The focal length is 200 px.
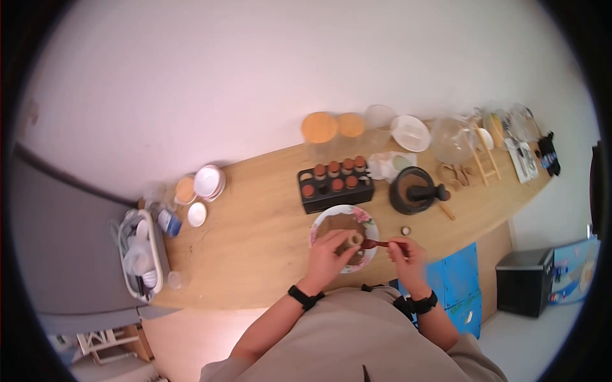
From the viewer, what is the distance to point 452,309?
36.15 inches

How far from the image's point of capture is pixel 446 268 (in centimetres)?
99.6

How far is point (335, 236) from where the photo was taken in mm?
401

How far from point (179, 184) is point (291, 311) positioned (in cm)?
59.7

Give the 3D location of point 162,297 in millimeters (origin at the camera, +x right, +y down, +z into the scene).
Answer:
(-618, 457, 567)

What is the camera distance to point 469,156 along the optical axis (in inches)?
20.50

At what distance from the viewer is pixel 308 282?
37.3cm

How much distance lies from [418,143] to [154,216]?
1075 millimetres

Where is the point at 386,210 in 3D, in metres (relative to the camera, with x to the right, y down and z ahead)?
(0.250, 0.061, 0.582)

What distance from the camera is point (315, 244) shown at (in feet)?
1.284

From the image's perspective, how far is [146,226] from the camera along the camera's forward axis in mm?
557

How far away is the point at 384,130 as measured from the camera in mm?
561

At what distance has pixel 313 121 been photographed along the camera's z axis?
51.3 cm

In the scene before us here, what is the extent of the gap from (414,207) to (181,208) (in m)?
0.838

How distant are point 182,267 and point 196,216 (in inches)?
8.54

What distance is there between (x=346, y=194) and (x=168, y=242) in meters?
0.713

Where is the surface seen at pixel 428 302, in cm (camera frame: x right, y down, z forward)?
(24.9, 22.9, 29.3)

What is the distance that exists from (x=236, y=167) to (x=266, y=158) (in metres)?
0.120
